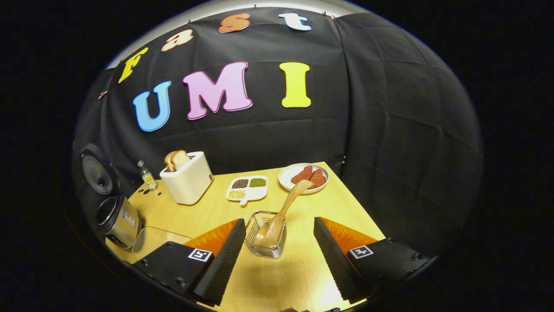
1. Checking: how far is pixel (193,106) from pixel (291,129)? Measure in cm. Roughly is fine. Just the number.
55
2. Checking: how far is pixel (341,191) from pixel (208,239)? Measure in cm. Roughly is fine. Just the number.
44
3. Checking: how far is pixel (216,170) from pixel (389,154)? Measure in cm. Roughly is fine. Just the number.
96
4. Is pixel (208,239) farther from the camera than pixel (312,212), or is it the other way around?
pixel (312,212)
